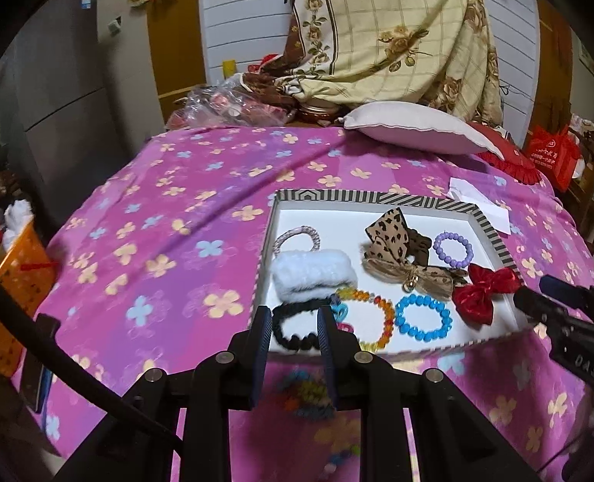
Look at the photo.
Prompt: Now determine: the white fluffy scrunchie at [315, 271] or the striped-rim white tray at [372, 197], which is farther from the camera?
Response: Farther: the striped-rim white tray

Prompt: Between the black scrunchie at [295, 333] and the surface at [406, 250], which is at greater depth?
Response: The surface at [406, 250].

Prompt: For this image, determine the depth of the leopard bow at [395, 247]. A rough figure will do.
Response: Somewhere near 24 centimeters.

Prompt: The surface at [168, 316] — depth? A rough figure will do.
Response: Close to 23 centimeters.

Prompt: Length of the straight line joining the leopard bow at [395, 247] and the striped-rim white tray at [372, 197]? A rough figure will do.
Response: approx 11 centimeters

Prompt: I'm checking: the surface at [460, 137] further than 30 centimeters from the camera? Yes or no?
Response: Yes.

Prompt: Which is at less depth: the surface at [208, 94] or the surface at [132, 219]?
Response: It looks like the surface at [132, 219] is nearer.

Prompt: I want to know how far the surface at [96, 200] is from the camera. A rough figure will do.
Response: 43 centimeters.

